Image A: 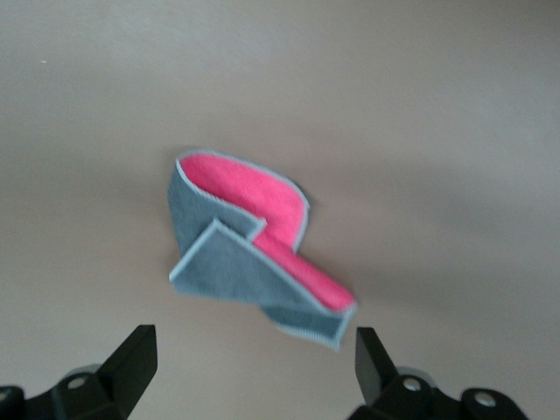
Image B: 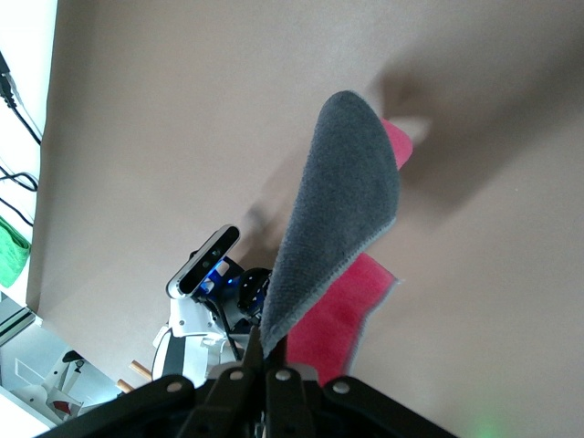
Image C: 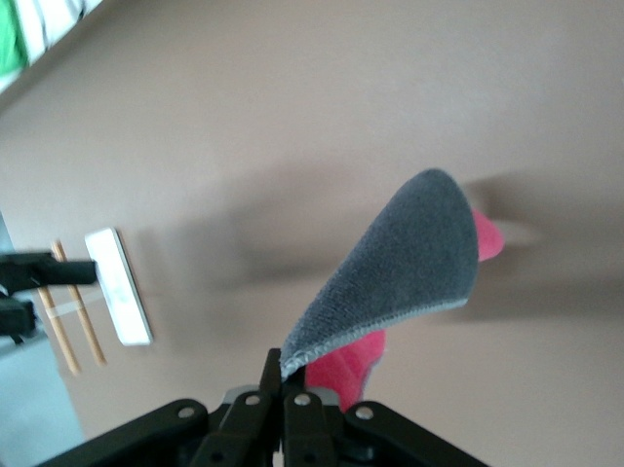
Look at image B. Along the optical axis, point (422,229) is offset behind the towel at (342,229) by 10.6 inches.
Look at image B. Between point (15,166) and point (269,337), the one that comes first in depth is point (269,337).
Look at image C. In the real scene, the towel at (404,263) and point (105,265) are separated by 30.6 inches, point to point.
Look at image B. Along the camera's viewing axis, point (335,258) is 6.0 inches out.
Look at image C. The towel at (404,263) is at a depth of 6.0 inches.
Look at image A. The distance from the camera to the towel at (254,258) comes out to 12.5 inches.
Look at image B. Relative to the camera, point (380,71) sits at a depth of 14.1 inches.
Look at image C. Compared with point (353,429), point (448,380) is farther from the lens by 14.0 inches.
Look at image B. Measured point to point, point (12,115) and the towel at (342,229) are 28.0 inches apart.
